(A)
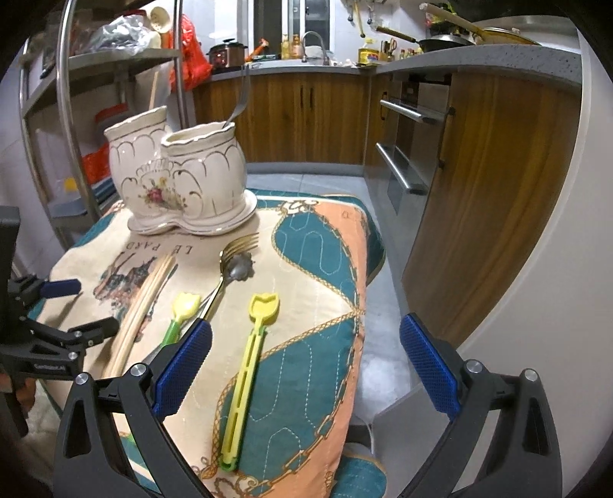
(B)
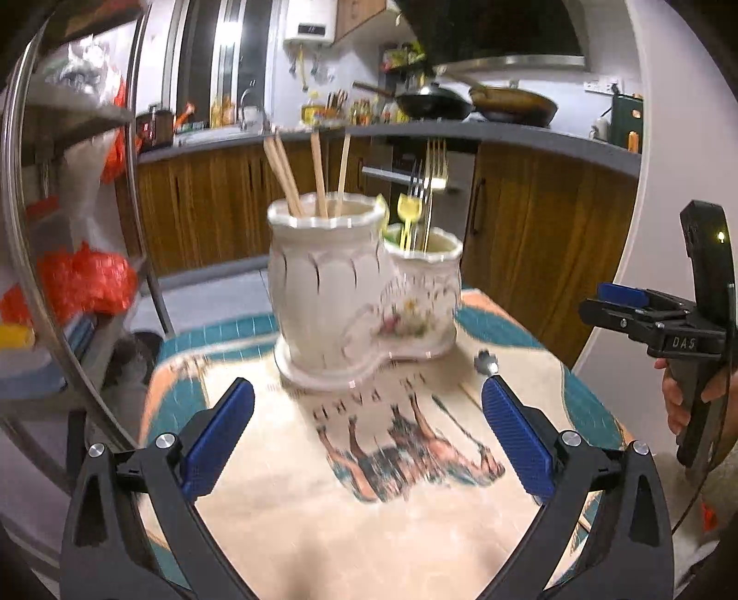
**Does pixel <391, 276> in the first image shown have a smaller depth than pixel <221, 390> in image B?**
no

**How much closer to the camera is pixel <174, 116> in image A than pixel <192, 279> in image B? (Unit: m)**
0.292

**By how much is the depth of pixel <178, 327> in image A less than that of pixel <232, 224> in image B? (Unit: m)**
1.221

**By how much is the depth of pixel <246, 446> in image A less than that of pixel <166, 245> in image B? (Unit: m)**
1.140

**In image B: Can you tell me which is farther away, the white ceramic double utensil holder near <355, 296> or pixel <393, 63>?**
pixel <393, 63>

